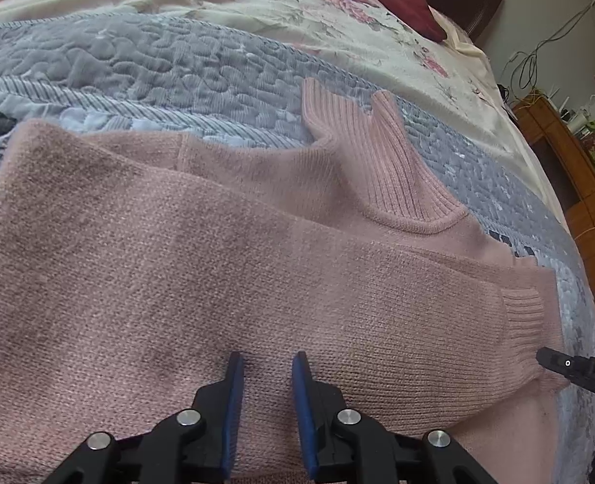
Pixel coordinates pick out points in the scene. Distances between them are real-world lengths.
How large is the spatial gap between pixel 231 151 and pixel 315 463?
169mm

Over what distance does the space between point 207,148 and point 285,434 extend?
0.157 meters

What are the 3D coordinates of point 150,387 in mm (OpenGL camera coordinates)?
(-53, -51, -89)

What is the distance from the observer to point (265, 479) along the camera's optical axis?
9.4 centimetres

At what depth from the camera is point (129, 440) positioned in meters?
0.060

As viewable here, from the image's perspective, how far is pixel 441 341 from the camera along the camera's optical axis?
0.170 metres

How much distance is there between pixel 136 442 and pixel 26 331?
5.8 cm

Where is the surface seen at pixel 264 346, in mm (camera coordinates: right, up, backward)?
(-14, -44, -120)

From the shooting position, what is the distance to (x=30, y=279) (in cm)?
7.6

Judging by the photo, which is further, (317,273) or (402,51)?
(402,51)

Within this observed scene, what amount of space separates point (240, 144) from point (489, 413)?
0.279 metres

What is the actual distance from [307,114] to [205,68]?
0.314ft

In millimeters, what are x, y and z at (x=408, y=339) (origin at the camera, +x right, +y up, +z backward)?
(65, -54, -157)

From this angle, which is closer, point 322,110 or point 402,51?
point 322,110

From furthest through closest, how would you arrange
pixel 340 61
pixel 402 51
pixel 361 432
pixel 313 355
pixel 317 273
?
pixel 402 51 → pixel 340 61 → pixel 317 273 → pixel 313 355 → pixel 361 432

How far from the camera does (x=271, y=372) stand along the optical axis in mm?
116

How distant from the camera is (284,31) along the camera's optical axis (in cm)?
29.7

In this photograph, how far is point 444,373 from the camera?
157 millimetres

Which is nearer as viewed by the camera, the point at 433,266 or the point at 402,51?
the point at 433,266

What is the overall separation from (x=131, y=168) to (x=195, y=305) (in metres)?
0.071

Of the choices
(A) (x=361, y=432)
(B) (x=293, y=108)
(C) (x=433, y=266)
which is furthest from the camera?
(B) (x=293, y=108)

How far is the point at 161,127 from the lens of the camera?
6.90 inches

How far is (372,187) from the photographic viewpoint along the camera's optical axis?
22.9 cm
